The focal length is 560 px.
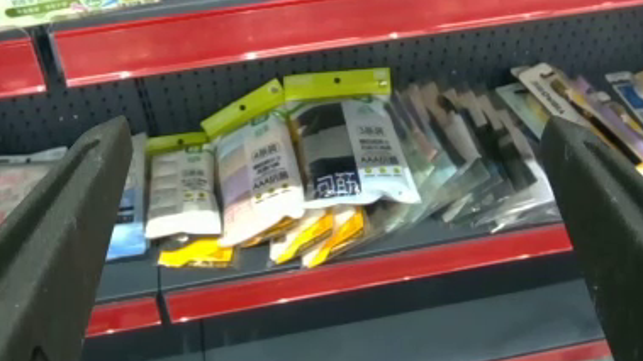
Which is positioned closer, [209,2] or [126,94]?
[209,2]

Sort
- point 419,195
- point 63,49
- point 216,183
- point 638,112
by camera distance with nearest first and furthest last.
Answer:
point 63,49, point 419,195, point 216,183, point 638,112

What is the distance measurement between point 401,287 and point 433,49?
18.41 inches

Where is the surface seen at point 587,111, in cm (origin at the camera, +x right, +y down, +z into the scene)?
(39.3, -10.4, 85.1)

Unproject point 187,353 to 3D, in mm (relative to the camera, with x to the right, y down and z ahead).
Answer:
(-244, 312, 1012)

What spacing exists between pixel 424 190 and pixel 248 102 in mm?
274

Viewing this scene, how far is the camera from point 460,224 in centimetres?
73.5

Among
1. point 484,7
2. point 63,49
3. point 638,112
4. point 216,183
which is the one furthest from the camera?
point 638,112

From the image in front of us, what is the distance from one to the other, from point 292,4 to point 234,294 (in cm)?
42.3

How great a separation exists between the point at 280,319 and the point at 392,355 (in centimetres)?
21.1

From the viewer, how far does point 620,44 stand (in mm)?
905

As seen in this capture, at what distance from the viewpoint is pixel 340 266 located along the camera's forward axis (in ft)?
2.322

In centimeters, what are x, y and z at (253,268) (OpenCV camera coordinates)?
(-8.8, 11.2, 71.4)

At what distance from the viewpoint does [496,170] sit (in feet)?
2.470

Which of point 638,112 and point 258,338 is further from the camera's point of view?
point 258,338

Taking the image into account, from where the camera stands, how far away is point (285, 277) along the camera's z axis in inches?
27.89

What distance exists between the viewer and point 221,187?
75.5 cm

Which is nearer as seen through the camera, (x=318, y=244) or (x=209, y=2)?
(x=209, y=2)

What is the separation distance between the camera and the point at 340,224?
0.690m

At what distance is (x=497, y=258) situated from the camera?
0.740 meters

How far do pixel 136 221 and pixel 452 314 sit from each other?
62.6 centimetres

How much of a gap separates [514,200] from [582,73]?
0.333 metres

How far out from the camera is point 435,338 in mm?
1041
